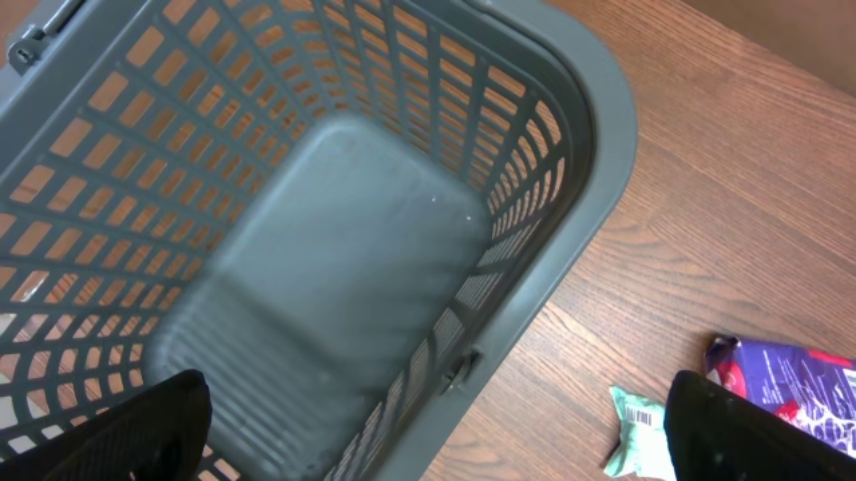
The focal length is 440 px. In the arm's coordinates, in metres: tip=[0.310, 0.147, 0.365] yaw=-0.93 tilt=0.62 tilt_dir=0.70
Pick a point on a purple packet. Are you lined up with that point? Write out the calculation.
Purple packet: at (795, 380)
Spot straight below the gripper: (441, 330)
Offset right in the image ~ 0.309 m
Offset up in the image ~ -0.037 m
Image right, in the arm's axes = (cos(yaw), sin(yaw)) = (cos(-0.93), sin(-0.93)) = (0.598, -0.802)
Image up, in the arm's axes = (-sin(yaw), cos(yaw)) = (0.802, 0.598)
Move = offset right * image right + offset up * image up = 0.309 * (0.598, -0.802) + (-0.037) * (0.802, 0.598) = (0.155, -0.270) m
Target = tip + move = (0.310, 0.147) + (0.155, -0.270) = (0.465, -0.123) m
Distance to move = sqrt(0.155**2 + (-0.270)**2) = 0.311 m
Lined up (within 0.02 m)? 0.311 >= 0.02, so no
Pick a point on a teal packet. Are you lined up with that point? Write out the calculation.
Teal packet: at (639, 456)
Spot straight below the gripper: (441, 330)
Offset right in the image ~ 0.194 m
Offset up in the image ~ -0.118 m
Image right, in the arm's axes = (cos(yaw), sin(yaw)) = (cos(-0.93), sin(-0.93)) = (0.598, -0.802)
Image up, in the arm's axes = (-sin(yaw), cos(yaw)) = (0.802, 0.598)
Move = offset right * image right + offset up * image up = 0.194 * (0.598, -0.802) + (-0.118) * (0.802, 0.598) = (0.021, -0.226) m
Target = tip + move = (0.310, 0.147) + (0.021, -0.226) = (0.331, -0.079) m
Distance to move = sqrt(0.021**2 + (-0.226)**2) = 0.227 m
Lined up (within 0.02 m)? 0.227 >= 0.02, so no
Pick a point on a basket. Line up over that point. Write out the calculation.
Basket: at (313, 179)
Spot straight below the gripper: (441, 330)
Offset right in the image ~ -0.144 m
Offset up in the image ~ 0.163 m
Image right, in the arm's axes = (cos(yaw), sin(yaw)) = (cos(-0.93), sin(-0.93)) = (0.598, -0.802)
Image up, in the arm's axes = (-sin(yaw), cos(yaw)) = (0.802, 0.598)
Move = offset right * image right + offset up * image up = -0.144 * (0.598, -0.802) + 0.163 * (0.802, 0.598) = (0.045, 0.213) m
Target = tip + move = (0.310, 0.147) + (0.045, 0.213) = (0.355, 0.360) m
Distance to move = sqrt(0.045**2 + 0.213**2) = 0.218 m
Already lined up (within 0.02 m)? 0.218 >= 0.02, so no
